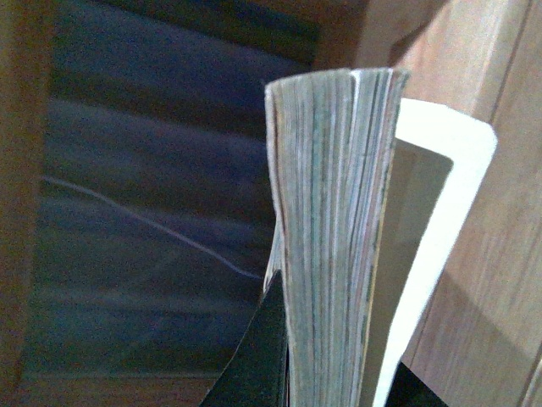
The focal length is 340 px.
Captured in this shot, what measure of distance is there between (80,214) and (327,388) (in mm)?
553

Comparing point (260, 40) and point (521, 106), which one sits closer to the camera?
point (521, 106)

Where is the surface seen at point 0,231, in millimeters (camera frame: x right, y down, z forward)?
(-281, 25, 346)

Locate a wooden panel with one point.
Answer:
(492,279)

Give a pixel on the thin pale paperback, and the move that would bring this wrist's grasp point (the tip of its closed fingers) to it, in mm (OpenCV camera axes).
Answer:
(334,237), offset (4, -17, -39)

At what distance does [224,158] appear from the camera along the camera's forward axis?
57.7 cm

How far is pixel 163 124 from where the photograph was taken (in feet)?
1.747

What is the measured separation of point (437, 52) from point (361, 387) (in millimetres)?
298

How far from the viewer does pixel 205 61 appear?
528mm

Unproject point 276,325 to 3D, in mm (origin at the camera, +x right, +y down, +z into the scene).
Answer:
(1, 26, 73)

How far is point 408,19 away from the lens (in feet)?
1.075

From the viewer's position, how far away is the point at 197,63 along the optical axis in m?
0.526

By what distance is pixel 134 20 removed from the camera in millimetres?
484

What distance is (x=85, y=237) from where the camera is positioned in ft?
1.755

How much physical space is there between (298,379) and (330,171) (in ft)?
0.132

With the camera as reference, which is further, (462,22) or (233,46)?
(233,46)

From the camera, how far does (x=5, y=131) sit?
32.0 centimetres

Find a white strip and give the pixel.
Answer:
(439, 212)

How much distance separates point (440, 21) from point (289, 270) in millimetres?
310

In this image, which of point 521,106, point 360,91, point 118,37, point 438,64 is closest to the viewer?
point 360,91
